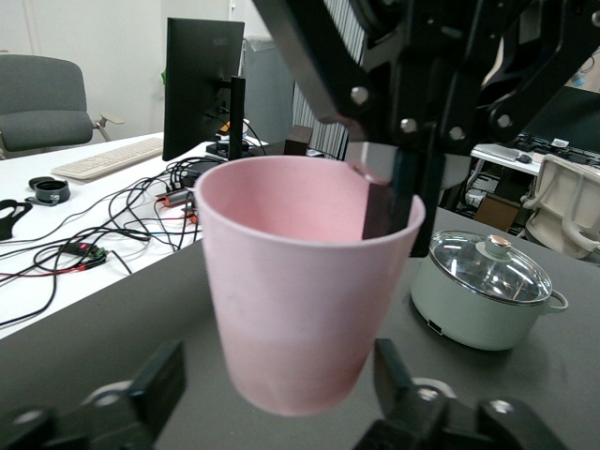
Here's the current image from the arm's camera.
The scene depth at the point at (411,404) is 10.3 centimeters.
The distance between the lens and the cup at (301,299) is 11.4 centimeters.
Relative to the camera, the point at (276,384) sits at a depth of 14.0 centimeters.
The z-distance from the camera to the point at (110,101) is 228.8 centimeters.
The distance between the lens and the point at (149,36) is 233.4 centimeters.
Checking the point at (560,38) against the point at (454,217), the one with less depth is the point at (560,38).
The point at (70,166) lies at roughly 106.6 centimeters from the camera.
